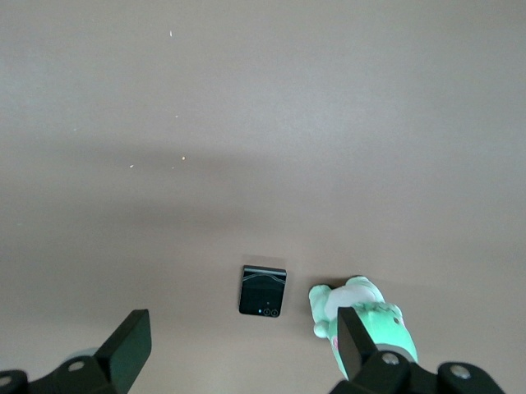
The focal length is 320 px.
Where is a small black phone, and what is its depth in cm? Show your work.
Pixel: (261, 282)
Opposite edges: (241, 289), (283, 293)
Span in the image = sqrt((283 - 241)^2 + (293 - 289)^2) = 42 px
Physical span ≈ 6.9 cm
Depth = focal length * physical span / span in the image = 320 * 6.9 / 42 = 52.6 cm
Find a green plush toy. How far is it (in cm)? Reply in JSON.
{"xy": [382, 320], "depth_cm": 37.7}
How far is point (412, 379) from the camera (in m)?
0.098
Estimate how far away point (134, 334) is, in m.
0.132
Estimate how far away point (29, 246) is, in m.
0.510
